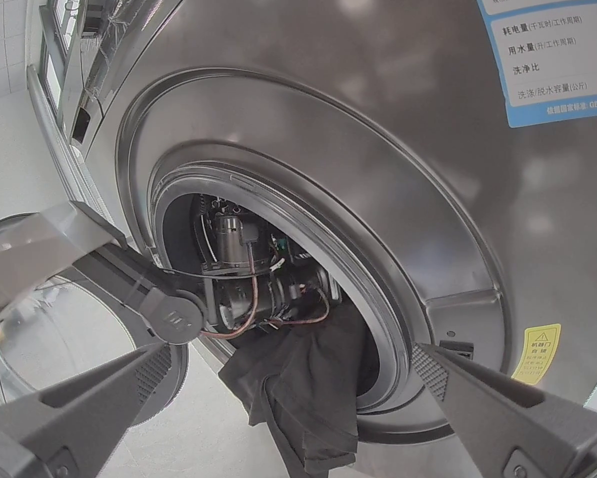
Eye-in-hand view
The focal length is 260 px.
Q: How far off is point x=373, y=179 from point x=501, y=324? (Unit: meters) No need to be exact. Answer in JSON.
A: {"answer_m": 0.10}
Q: Can you tell how much farther the camera is from point x=125, y=124 than from point x=501, y=324? (Unit: meters) No need to be exact. Answer in JSON.
A: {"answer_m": 0.09}
Q: Give me the depth of point x=257, y=186. (Unit: meters) No need to be exact. Answer in JSON.
A: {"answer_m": 0.15}
Q: what depth is point x=361, y=223 at
(Unit: meters) No need to be exact. Answer in JSON.
A: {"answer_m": 0.14}
Q: Guess how far point x=246, y=454 is from the lens. (Unit: meters) No need to be exact. Answer in JSON.
A: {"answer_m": 0.53}
Q: Please report the distance between the lens and point x=373, y=179. (Unit: meters) No need to be exact. Answer in JSON.
A: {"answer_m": 0.12}
Q: distance from camera to point x=146, y=216? (Unit: meters) No need to be exact. Answer in JSON.
A: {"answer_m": 0.31}
Q: What's the as-the-crow-flies distance from point x=125, y=124 to point x=146, y=216? (Unit: meters) No need to be exact. Answer in JSON.
A: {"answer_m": 0.13}
